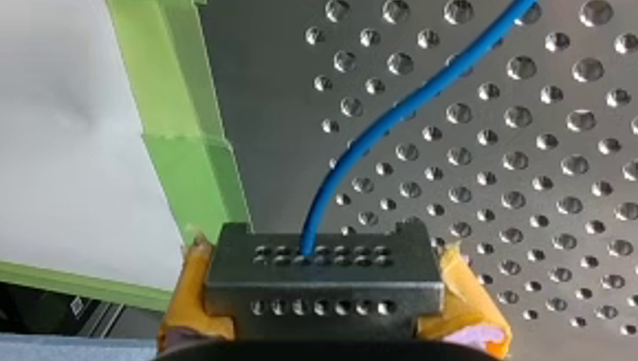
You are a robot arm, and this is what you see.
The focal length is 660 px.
(1) Pixel (601,232) nearer to the lens than pixel (64,113)?
(a) Yes
(b) No
Solution: a
(2) Please report how much more distance separates the camera from pixel (243,183) than from pixel (390,291).
(a) 4 inches
(b) 7 inches
(c) 14 inches
Solution: b
(3) Seen from the camera, which is farther off, pixel (49,124) or pixel (513,91)?
(a) pixel (49,124)
(b) pixel (513,91)
Solution: a
